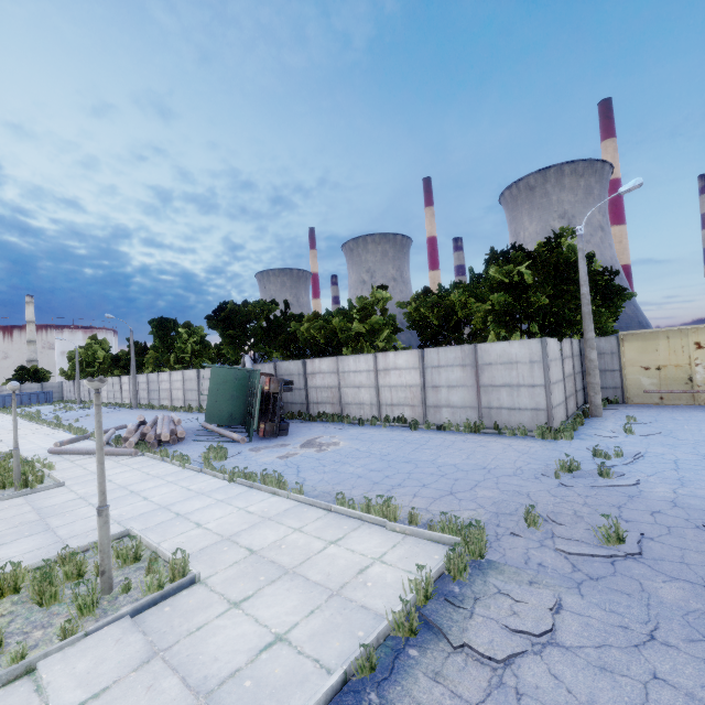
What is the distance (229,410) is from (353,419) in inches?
290

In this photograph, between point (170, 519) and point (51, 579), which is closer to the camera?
point (51, 579)

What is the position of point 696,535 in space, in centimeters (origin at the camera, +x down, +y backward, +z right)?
(307, -589, 576)

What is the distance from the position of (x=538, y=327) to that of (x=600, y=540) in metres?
12.0

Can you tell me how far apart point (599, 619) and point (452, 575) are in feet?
5.76

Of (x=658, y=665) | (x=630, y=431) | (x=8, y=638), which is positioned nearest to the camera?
(x=658, y=665)

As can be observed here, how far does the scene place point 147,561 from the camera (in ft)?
20.1

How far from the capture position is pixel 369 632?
4.29 m

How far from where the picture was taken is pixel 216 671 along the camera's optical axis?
3.90 m

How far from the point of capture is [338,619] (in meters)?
4.55

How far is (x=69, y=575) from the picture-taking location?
19.1 ft

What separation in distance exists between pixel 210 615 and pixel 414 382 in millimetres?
13991

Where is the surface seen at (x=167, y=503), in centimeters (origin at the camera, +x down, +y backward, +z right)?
(391, -911, -477)

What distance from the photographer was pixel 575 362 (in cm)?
1902

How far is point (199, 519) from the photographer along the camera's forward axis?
800 centimetres

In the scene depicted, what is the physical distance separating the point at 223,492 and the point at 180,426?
9853mm

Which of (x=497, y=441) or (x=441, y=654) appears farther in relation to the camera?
(x=497, y=441)

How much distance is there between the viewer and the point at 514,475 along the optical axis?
939cm

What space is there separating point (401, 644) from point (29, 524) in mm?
9396

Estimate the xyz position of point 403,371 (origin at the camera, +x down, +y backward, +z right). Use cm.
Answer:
(99, -1808, 263)

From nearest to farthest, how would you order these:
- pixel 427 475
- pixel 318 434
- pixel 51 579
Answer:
1. pixel 51 579
2. pixel 427 475
3. pixel 318 434

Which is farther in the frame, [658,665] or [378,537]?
[378,537]

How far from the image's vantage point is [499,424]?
15.1 metres
